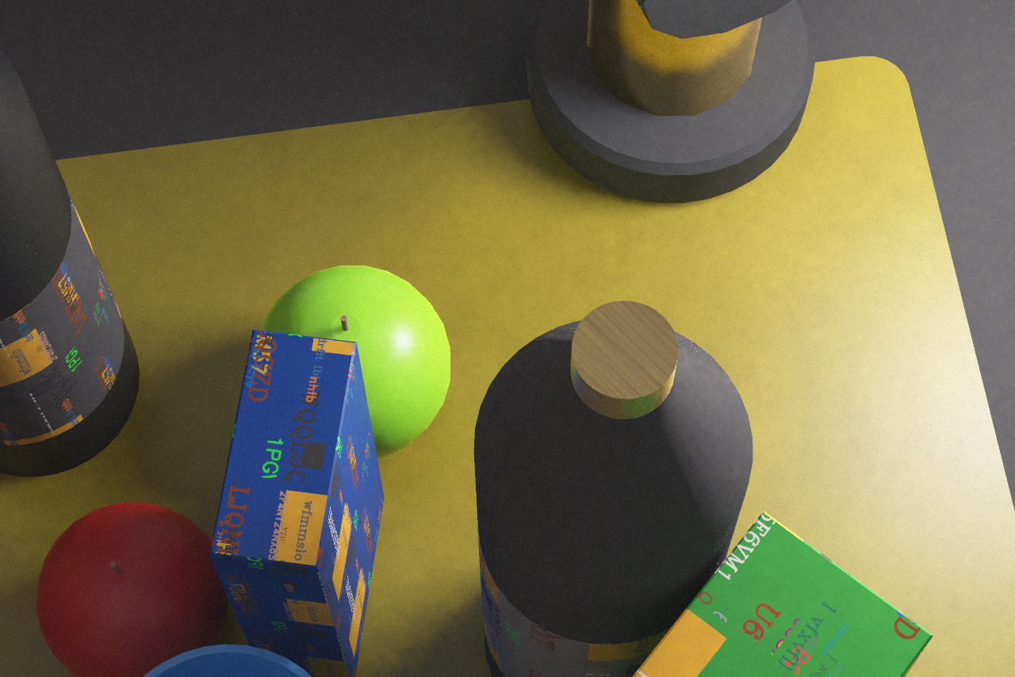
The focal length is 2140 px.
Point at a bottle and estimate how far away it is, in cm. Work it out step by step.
Location: (603, 492)
Opposite edges: (476, 488), (746, 488)
Apparent span = 746 - 476 = 270 px
Physical span: about 8.4 cm
Depth = focal length * physical span / apparent span = 2140 * 8.4 / 270 = 66.6 cm
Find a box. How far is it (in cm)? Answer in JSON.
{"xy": [300, 502], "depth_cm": 73.0}
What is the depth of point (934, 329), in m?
0.942
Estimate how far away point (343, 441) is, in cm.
75.2
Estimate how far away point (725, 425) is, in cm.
65.7
